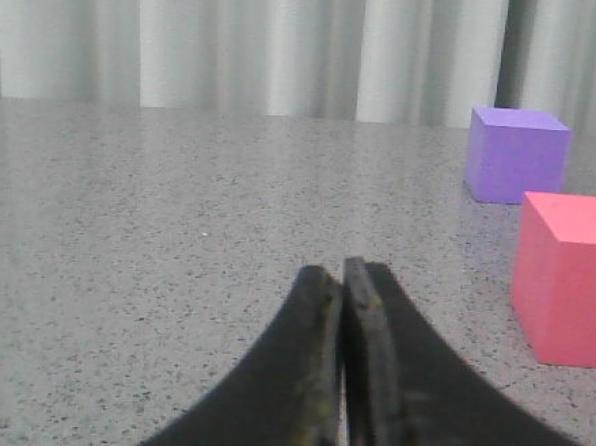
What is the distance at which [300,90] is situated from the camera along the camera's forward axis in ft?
2.31

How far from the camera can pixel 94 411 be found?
26.2cm

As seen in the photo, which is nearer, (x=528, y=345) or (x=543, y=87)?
(x=528, y=345)

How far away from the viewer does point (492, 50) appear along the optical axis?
66.8 centimetres

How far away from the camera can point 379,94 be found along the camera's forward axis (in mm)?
688

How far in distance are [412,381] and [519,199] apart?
0.43 meters

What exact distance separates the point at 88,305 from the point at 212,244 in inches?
3.41

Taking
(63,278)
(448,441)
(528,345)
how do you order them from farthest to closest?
(63,278), (528,345), (448,441)

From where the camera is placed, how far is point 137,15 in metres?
0.69

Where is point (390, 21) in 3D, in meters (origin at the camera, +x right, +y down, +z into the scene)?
(0.094, -0.207, 0.662)

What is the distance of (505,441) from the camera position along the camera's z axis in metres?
0.07

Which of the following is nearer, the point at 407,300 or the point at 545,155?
the point at 407,300

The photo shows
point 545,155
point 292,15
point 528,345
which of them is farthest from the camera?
point 292,15

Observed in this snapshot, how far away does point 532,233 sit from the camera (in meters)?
0.31

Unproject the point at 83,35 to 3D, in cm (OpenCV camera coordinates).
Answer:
(-23.0, -20.2, 71.9)

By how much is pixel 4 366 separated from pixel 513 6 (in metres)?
0.60

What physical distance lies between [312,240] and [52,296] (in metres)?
0.15

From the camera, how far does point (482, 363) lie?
29.6cm

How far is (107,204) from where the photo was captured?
450mm

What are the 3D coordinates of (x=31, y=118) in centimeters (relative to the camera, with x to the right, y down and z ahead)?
(-24.8, -9.9, 63.6)

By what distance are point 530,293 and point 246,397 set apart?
0.871 feet

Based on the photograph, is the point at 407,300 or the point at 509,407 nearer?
the point at 509,407

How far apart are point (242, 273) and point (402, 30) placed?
407 millimetres
